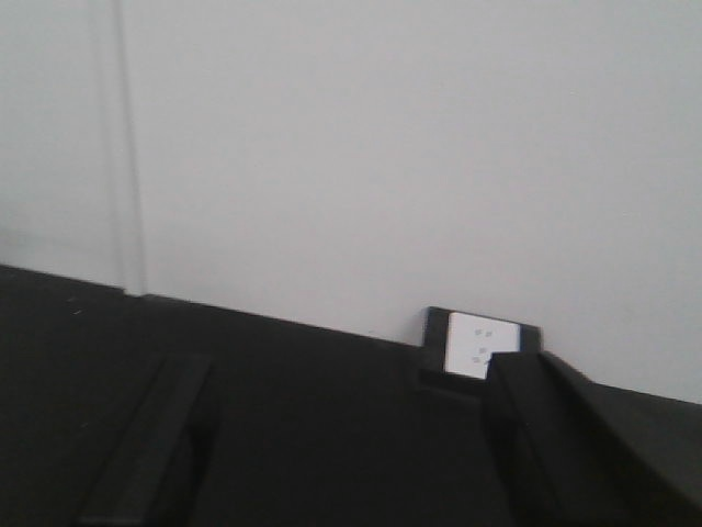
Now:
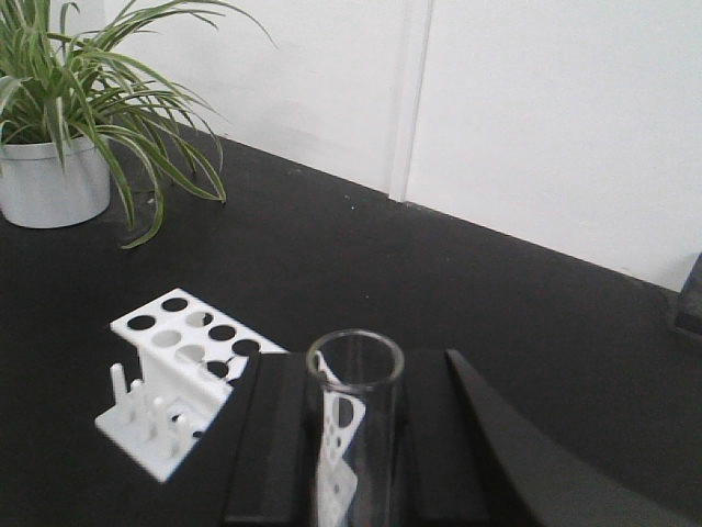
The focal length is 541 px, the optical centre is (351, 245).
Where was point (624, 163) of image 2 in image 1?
[349, 230]
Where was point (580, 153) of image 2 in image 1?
[309, 224]
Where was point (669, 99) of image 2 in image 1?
[374, 168]
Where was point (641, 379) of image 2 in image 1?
[387, 452]
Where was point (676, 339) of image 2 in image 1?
[419, 398]
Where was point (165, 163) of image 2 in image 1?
out of view
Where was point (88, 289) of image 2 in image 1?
out of view
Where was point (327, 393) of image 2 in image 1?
out of view
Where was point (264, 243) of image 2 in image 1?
out of view
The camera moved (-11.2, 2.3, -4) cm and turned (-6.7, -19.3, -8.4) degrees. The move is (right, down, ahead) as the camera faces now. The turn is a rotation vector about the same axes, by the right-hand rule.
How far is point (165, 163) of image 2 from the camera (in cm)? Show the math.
In image 1: out of view, so can't triangulate
Depth ~ 78.7 cm
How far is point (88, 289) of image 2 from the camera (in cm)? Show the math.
In image 1: out of view, so can't triangulate
Depth ~ 63.7 cm
